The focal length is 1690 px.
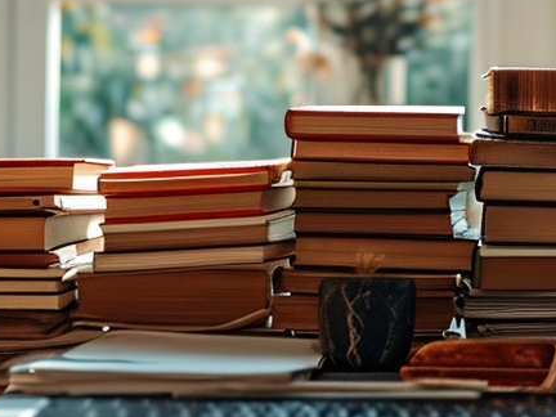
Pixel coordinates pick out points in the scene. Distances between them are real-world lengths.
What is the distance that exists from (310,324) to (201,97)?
2.14 metres

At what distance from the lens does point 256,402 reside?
1207mm

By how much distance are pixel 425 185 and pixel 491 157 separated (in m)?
0.06

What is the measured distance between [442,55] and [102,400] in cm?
229

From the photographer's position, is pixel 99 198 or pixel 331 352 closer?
pixel 331 352

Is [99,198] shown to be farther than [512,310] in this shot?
Yes

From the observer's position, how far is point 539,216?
4.55 feet

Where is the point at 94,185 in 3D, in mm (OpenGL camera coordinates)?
(-170, 21, -1603)

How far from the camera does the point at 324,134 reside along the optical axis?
142 cm

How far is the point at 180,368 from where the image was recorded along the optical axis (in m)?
1.26

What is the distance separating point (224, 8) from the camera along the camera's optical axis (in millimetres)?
3522

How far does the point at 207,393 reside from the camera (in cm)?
124

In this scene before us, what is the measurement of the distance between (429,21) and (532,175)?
1873mm

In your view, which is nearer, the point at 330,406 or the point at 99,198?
the point at 330,406

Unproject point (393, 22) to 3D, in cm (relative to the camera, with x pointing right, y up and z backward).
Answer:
(22, 36, -325)

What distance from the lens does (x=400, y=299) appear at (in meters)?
1.33

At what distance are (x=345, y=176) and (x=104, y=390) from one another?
0.29m

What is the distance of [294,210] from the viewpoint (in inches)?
57.6

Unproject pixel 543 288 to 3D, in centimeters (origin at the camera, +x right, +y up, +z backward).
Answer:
(22, -7, -136)

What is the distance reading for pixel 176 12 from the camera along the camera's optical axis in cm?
354

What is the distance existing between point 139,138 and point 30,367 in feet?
7.52
